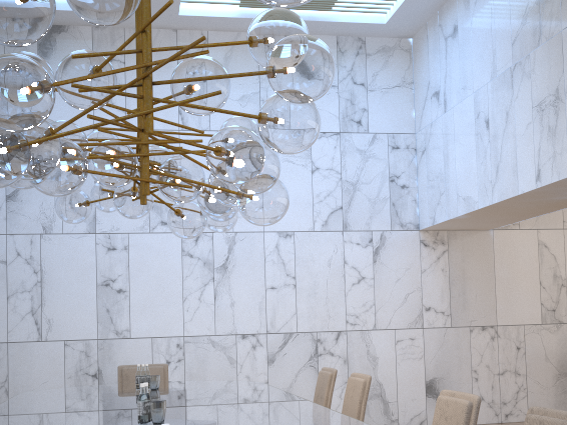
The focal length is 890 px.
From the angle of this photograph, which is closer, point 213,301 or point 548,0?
point 548,0

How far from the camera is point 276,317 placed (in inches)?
426

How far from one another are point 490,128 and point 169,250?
4.08 metres

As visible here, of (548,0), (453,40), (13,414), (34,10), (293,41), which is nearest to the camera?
(34,10)

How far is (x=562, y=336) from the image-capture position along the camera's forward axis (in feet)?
37.4

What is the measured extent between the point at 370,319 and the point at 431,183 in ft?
6.07

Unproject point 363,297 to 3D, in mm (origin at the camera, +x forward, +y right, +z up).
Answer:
(11037, 997, -1066)

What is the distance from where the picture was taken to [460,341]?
11.2 m

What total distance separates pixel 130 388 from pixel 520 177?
406cm

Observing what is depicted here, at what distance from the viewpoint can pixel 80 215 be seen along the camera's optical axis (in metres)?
7.03

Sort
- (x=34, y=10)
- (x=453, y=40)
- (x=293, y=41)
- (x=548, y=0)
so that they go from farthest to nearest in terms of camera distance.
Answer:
(x=453, y=40) → (x=548, y=0) → (x=293, y=41) → (x=34, y=10)

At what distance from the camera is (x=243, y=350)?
10711mm

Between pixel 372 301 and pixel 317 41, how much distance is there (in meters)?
7.70

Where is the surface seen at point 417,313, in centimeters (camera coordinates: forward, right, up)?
(1112, 169, -128)

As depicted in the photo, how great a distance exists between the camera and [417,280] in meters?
11.2

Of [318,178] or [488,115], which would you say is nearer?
[488,115]

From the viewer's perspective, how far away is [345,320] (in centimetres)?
1096

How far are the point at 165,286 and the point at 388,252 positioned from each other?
2.80 meters

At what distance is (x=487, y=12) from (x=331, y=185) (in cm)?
304

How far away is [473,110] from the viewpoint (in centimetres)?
948

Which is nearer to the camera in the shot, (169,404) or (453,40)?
(169,404)

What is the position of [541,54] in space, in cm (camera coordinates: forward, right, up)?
(790, 229, 140)

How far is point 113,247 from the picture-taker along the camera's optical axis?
10.6 meters
